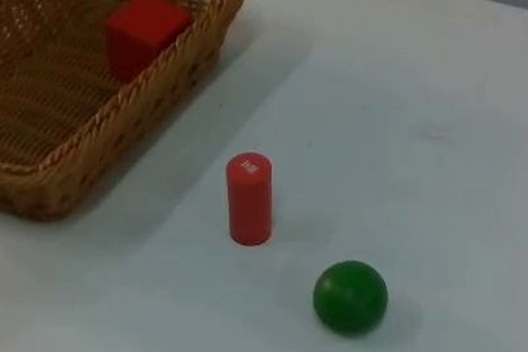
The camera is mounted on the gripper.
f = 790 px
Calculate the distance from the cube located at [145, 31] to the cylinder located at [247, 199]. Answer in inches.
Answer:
7.2 in
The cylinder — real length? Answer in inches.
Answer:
2.5 in
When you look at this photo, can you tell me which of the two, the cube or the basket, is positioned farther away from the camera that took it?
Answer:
The cube
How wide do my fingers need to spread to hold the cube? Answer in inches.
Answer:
2.6 in
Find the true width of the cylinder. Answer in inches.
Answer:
1.1 in
